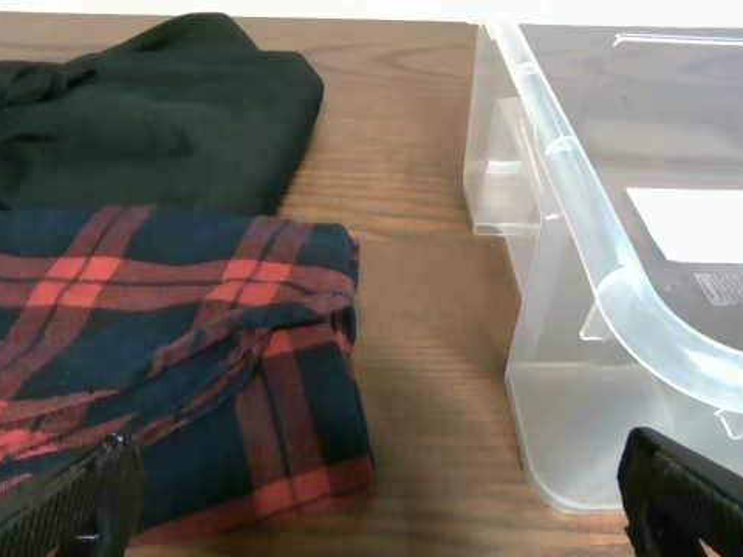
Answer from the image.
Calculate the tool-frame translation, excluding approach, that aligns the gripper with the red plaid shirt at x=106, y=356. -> 104 mm left, then 43 mm down
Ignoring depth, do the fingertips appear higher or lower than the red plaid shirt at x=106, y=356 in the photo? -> lower
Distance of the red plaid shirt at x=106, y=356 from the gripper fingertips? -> 147 mm
